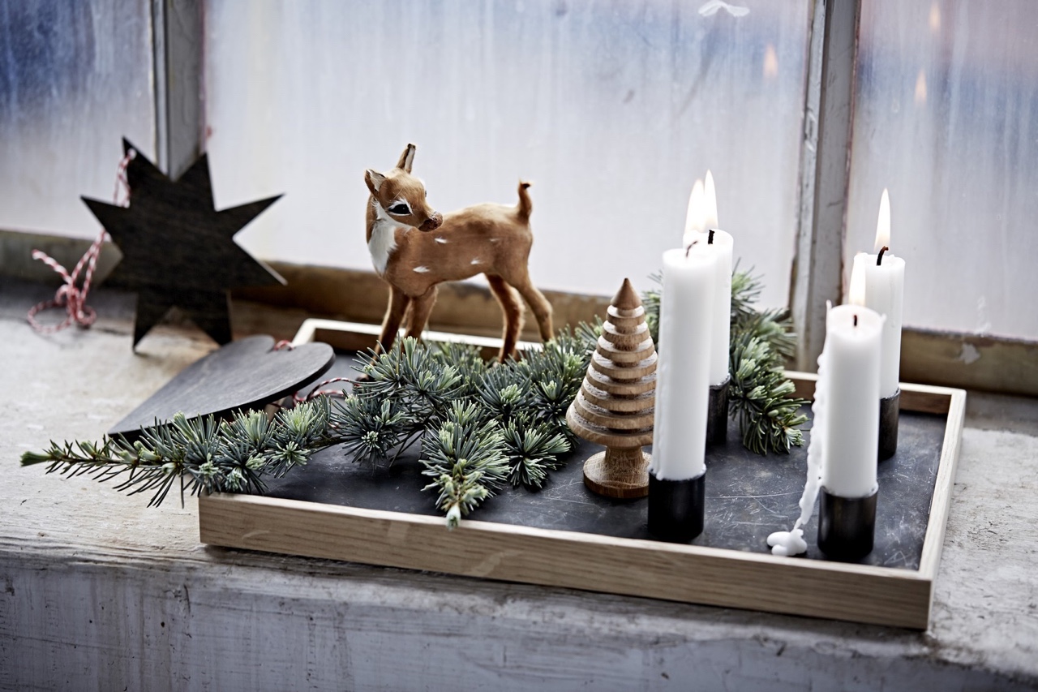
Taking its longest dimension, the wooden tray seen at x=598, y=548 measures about 307 millimetres.
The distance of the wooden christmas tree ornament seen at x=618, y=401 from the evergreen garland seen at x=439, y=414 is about 103 millimetres.
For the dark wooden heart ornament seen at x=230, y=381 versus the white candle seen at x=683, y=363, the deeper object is the dark wooden heart ornament.
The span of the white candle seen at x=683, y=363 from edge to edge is 20 millimetres.
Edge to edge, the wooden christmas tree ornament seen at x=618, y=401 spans 34 millimetres.
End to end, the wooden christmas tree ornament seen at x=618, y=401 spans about 93 millimetres.
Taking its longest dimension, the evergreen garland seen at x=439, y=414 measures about 353 millimetres.
